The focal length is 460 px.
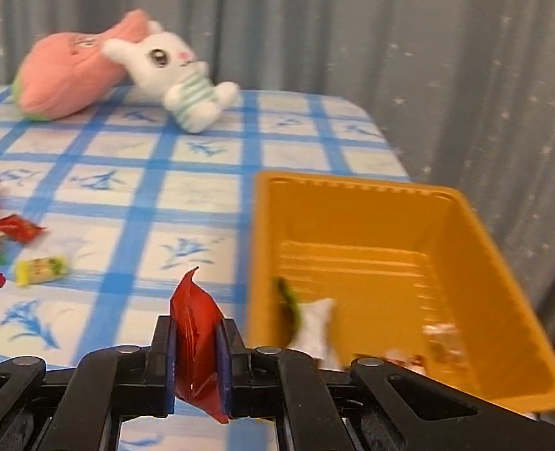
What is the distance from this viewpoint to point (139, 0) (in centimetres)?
73.3

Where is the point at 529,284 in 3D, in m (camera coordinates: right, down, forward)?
(0.704, 0.159, 1.147)

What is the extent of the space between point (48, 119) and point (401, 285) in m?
0.55

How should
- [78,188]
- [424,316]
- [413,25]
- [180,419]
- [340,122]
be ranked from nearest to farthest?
[180,419], [424,316], [78,188], [340,122], [413,25]

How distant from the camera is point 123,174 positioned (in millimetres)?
531

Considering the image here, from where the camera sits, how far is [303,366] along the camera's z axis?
0.300ft

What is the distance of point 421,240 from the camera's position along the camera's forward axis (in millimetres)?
468

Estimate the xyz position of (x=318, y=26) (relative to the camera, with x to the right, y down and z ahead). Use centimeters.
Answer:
(9.2, -38.7, 85.8)

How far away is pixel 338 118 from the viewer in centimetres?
77.0

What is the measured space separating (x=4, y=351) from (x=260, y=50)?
2.285 feet

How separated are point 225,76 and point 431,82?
1.378 ft

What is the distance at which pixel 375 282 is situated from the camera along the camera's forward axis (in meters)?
0.43

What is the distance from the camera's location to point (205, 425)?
282 mm

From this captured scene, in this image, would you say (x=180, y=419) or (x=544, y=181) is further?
(x=544, y=181)

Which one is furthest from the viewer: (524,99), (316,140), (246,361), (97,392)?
(524,99)

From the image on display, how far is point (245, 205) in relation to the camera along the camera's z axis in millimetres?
506

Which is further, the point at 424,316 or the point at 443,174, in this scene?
the point at 443,174

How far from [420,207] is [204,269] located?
0.726 ft

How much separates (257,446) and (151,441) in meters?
0.07

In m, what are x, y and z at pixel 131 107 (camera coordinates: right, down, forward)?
(-0.236, -0.195, 0.722)

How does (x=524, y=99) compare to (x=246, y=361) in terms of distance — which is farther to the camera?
(x=524, y=99)

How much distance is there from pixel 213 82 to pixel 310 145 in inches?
12.99

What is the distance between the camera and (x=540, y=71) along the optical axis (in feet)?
3.01
